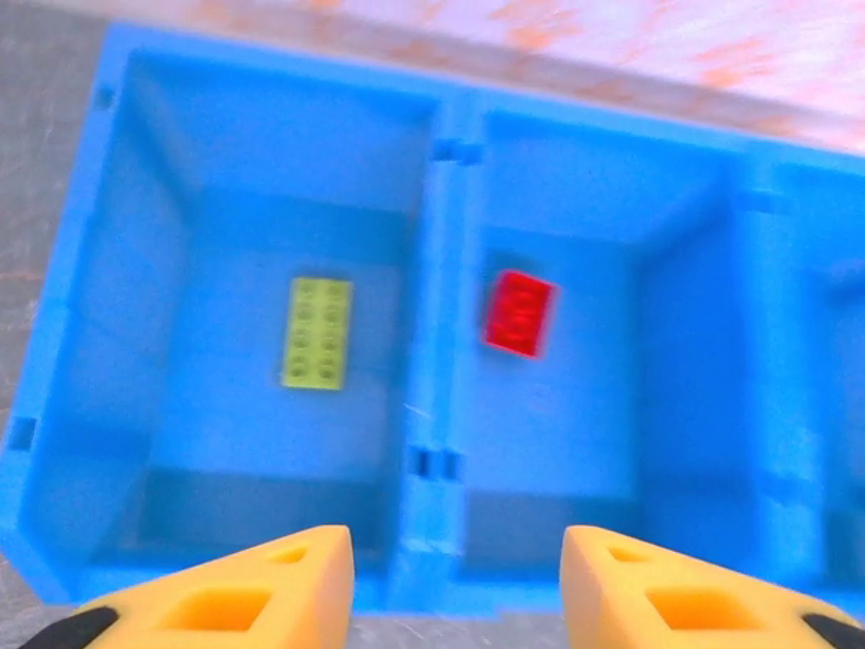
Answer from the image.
Where is the green brick left-right relative to the gripper fingers, and how far?
It's 7.9 cm to the left.

How far should the end effector advance along its axis to be level with the green brick?
Something like 21.7 cm.

